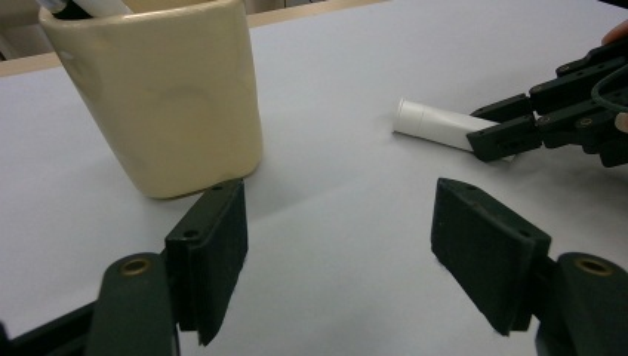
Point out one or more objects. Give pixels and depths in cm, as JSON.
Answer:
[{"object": "cup", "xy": [159, 95], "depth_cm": 15.0}]

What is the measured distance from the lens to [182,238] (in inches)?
2.72

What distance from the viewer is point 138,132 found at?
0.161 m

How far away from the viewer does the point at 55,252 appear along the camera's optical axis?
17.8 cm

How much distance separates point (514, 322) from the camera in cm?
7.1

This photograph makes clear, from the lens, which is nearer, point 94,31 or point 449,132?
point 94,31

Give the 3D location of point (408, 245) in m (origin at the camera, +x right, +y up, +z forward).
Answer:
(0.055, -0.039, 0.185)

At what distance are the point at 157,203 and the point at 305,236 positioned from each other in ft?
0.319

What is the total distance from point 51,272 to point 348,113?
226mm

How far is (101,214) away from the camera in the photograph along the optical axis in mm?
197

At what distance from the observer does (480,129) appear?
0.745 feet

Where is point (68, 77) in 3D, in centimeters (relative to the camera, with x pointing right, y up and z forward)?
(-23.8, 9.8, 31.0)

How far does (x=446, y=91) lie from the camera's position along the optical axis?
11.91 inches

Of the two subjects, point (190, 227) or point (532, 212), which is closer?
point (190, 227)

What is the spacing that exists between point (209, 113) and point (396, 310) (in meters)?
0.138

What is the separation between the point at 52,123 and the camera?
0.850ft

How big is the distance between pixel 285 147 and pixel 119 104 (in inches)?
4.62

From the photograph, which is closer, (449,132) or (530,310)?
(530,310)
